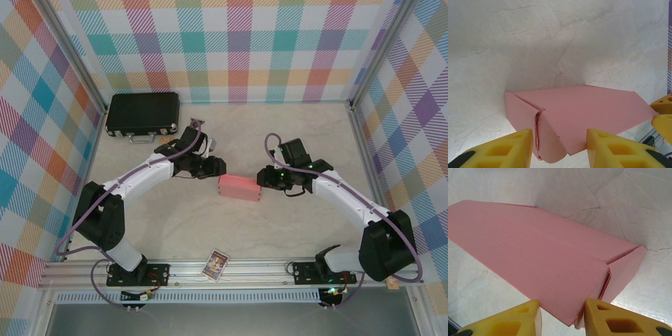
> Does the end effector have to travel left to line up with the box @ (529, 249)?
1: No 2: Yes
2
> Quick check: fingertips to the box @ (529, 249), along the approach axis, how far?
1: 4 centimeters 2: 2 centimeters
1
